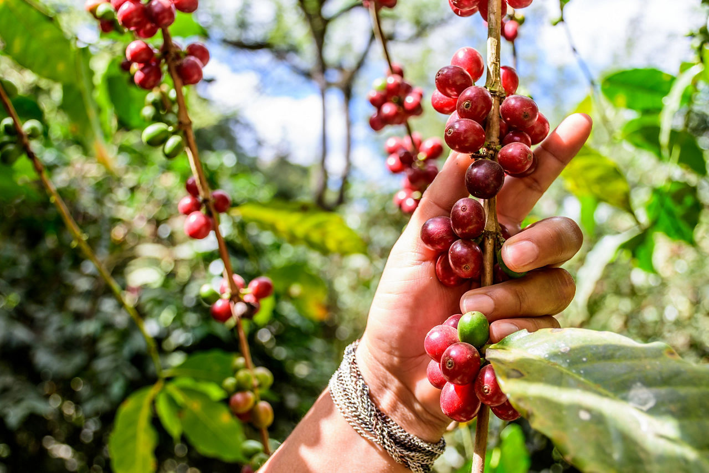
1. Depth-wise, which is further back, the green leaf located at (303, 225) or the brown twig located at (208, 201)?
green leaf
2. I'm about to grab the red coffee cherry located at (460, 402). How wide is it? In mm, please. Just the number.
15
